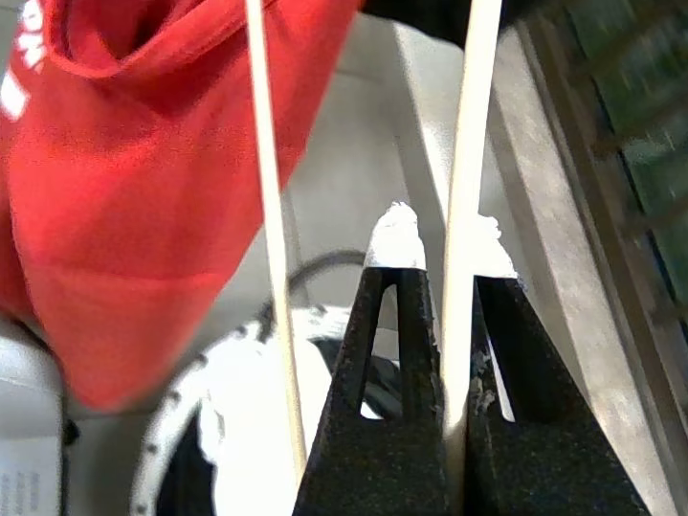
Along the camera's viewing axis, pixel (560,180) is 87 centimeters out.
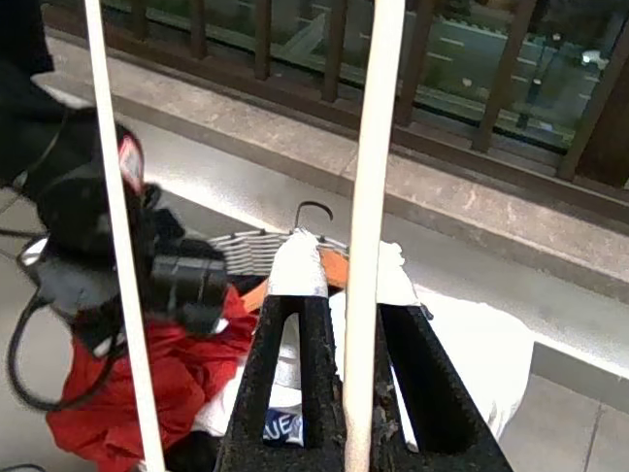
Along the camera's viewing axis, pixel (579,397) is 104 centimeters out.
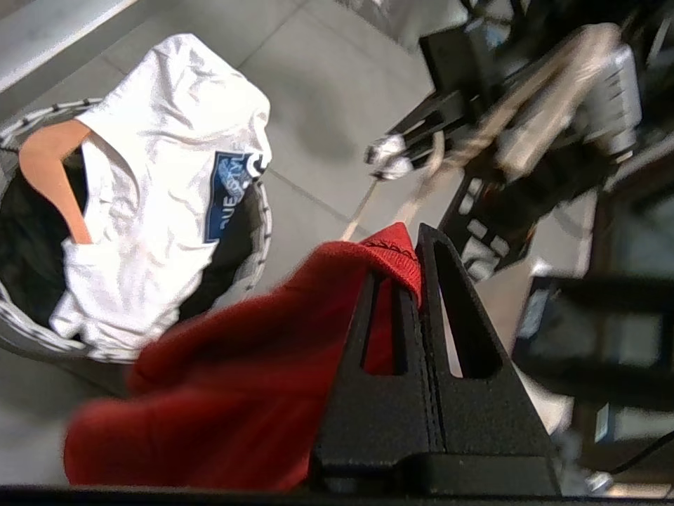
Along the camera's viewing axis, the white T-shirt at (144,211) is 65 centimeters out.
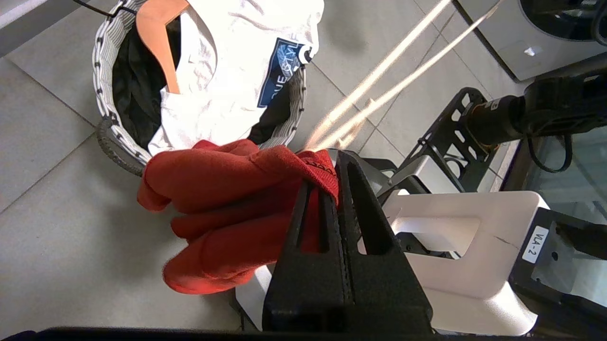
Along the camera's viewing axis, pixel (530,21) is 139 centimeters out.
